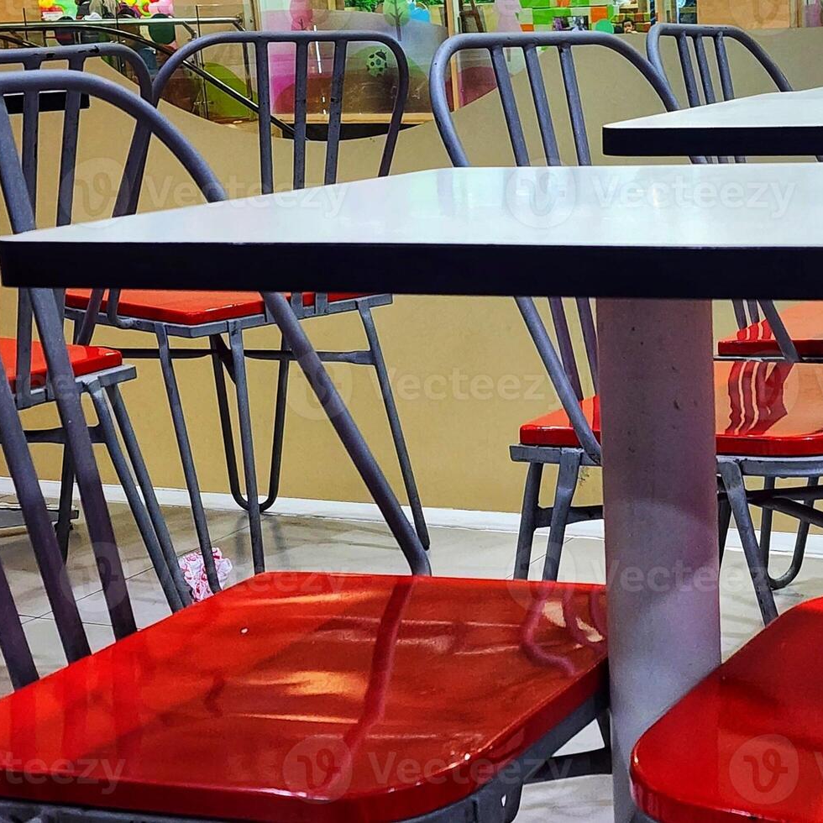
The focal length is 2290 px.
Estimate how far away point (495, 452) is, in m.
3.693
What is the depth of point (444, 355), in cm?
366.5
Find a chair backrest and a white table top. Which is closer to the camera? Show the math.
Chair backrest: at (549, 140), depth ~ 227.6 cm
White table top: at (658, 234), depth ~ 138.5 cm
Depths: 138.5 < 227.6
Closer: white table top
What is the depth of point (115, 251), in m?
1.432
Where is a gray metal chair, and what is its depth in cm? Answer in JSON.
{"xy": [736, 379], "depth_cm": 247.9}
